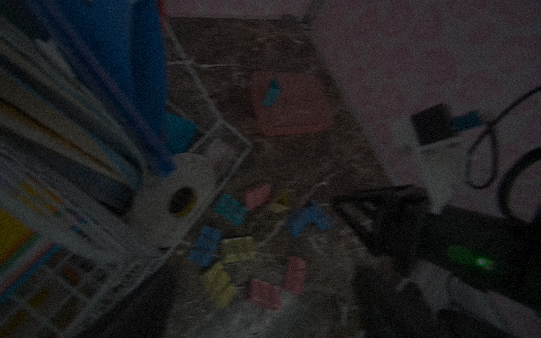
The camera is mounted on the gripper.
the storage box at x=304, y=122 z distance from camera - 456 mm
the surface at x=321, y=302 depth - 332 mm
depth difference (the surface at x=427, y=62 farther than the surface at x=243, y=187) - 98 mm
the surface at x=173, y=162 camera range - 217 mm
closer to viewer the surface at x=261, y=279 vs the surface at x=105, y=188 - the surface at x=105, y=188
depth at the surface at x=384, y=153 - 598 mm
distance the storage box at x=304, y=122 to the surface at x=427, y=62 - 324 mm
